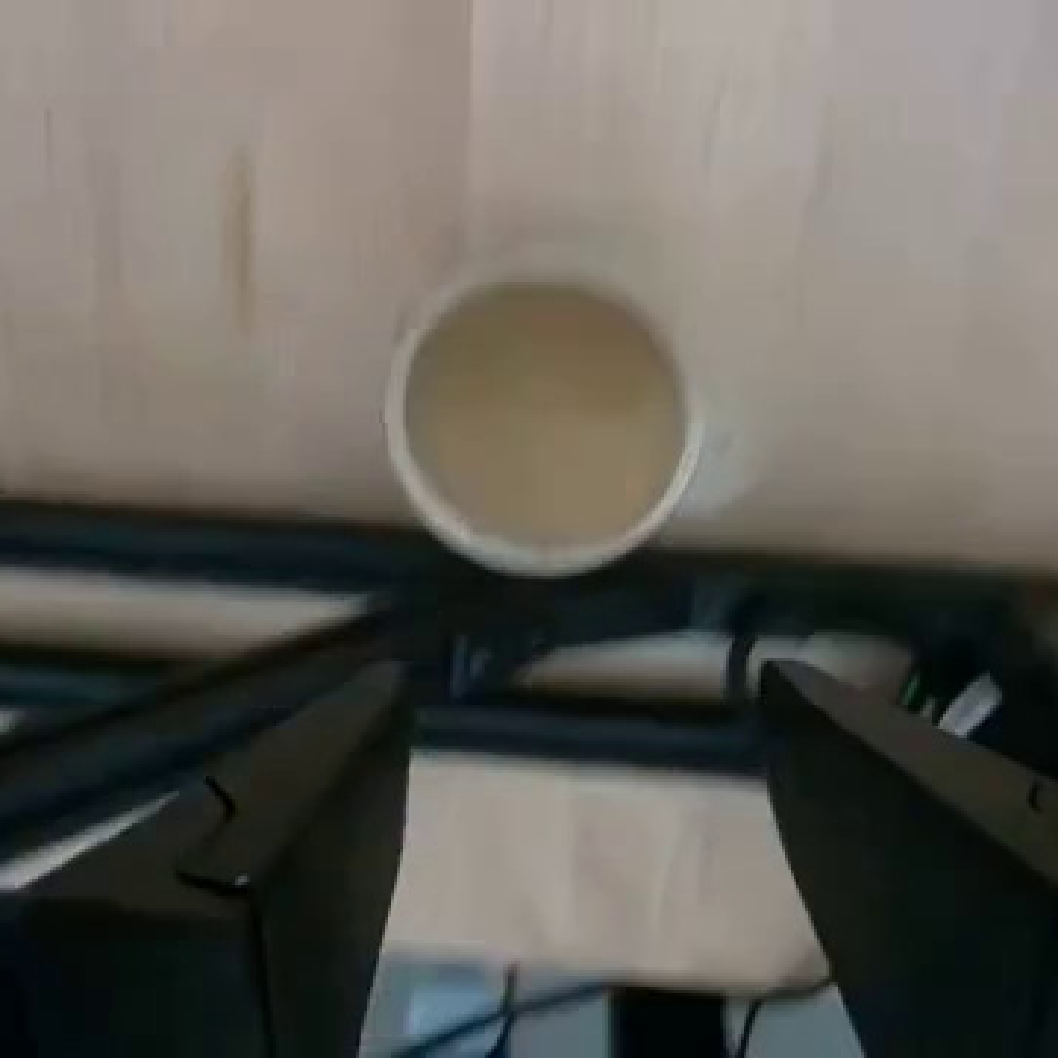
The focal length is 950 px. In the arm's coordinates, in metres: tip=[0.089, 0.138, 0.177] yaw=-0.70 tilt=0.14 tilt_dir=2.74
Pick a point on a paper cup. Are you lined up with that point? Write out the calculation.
Paper cup: at (542, 418)
Where the gripper would land: (600, 480)
Gap right in the picture ~ -0.011 m
Gap up in the picture ~ 0.012 m
Picture right, in the arm's axes = (cos(yaw), sin(yaw)) = (cos(-0.70), sin(-0.70)) = (0.765, -0.644)
Picture up, in the arm's axes = (-sin(yaw), cos(yaw)) = (0.644, 0.765)
Move = gap right * picture right + gap up * picture up = -0.011 * (0.765, -0.644) + 0.012 * (0.644, 0.765) = (-0.001, 0.016) m
Target = tip + move = (0.089, 0.138) + (-0.001, 0.016) = (0.088, 0.154) m
Length of the move = sqrt((-0.001)**2 + 0.016**2) = 0.016 m
Lined up (within 0.02 m)? 0.016 < 0.02, so yes
